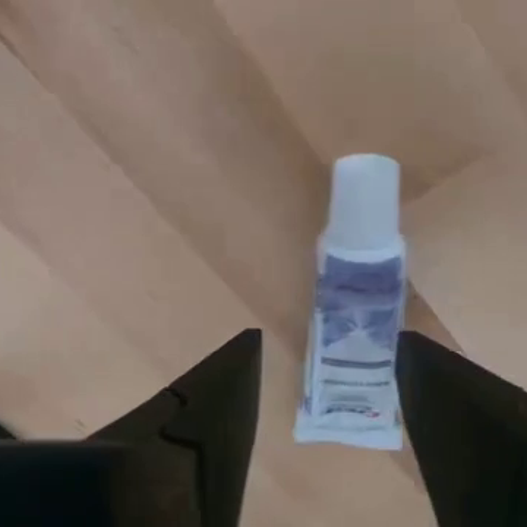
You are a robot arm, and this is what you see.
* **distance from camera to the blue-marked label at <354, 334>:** 5 inches
